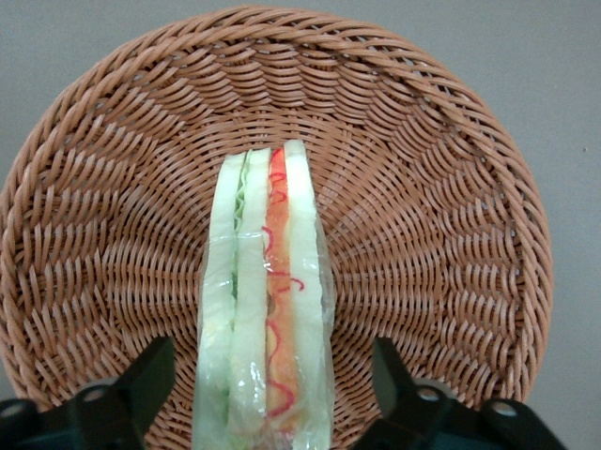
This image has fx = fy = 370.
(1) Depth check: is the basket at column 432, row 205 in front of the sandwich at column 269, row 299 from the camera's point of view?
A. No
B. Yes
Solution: A
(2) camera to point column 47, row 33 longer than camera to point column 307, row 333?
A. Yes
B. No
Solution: A
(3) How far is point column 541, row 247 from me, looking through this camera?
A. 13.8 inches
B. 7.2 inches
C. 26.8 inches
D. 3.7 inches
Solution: B
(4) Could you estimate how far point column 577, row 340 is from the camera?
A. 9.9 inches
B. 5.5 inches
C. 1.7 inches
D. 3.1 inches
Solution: A
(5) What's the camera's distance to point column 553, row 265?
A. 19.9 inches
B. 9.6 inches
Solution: B
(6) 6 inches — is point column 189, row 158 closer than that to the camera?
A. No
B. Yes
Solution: A
